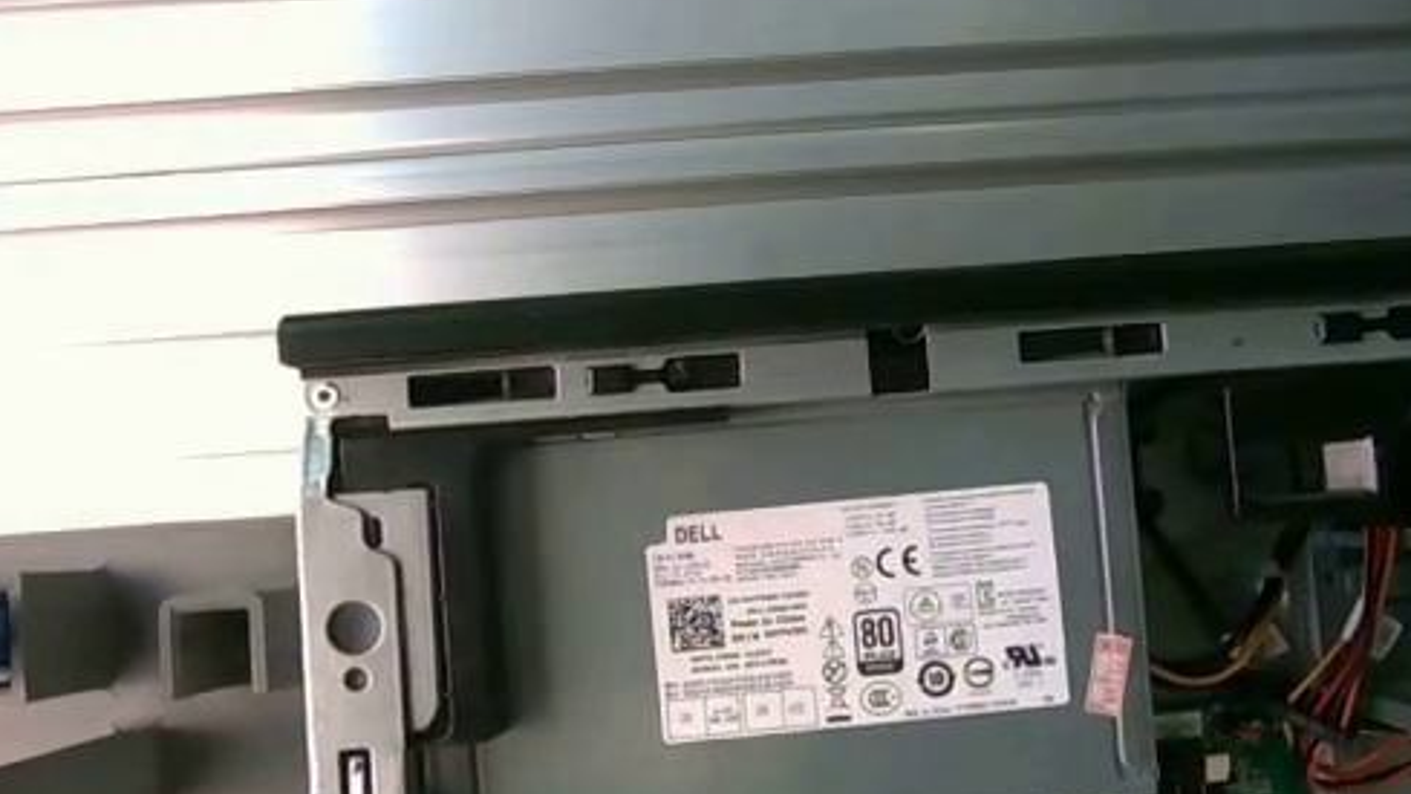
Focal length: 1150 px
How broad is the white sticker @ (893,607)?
~1.7 inches
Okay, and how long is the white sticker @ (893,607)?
~3.0 inches
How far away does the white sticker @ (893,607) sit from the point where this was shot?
~8.5 inches
